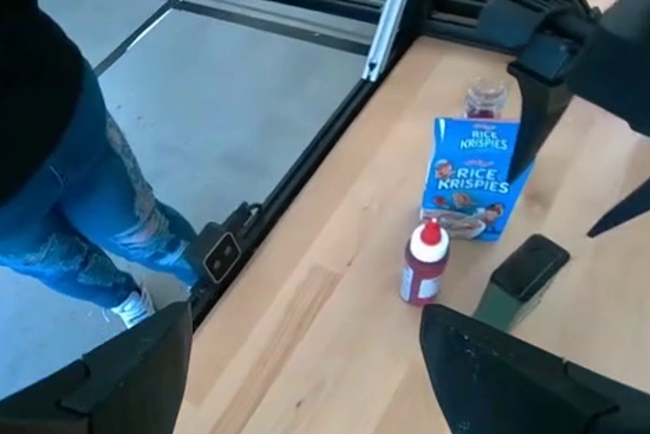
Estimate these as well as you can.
Please say if the small bottle at (428,241) is on the left or right of the tool.
Answer:
right
Which way should I jog the tool to line it up with the blue cereal box at (471,194), left or right?
Answer:
right
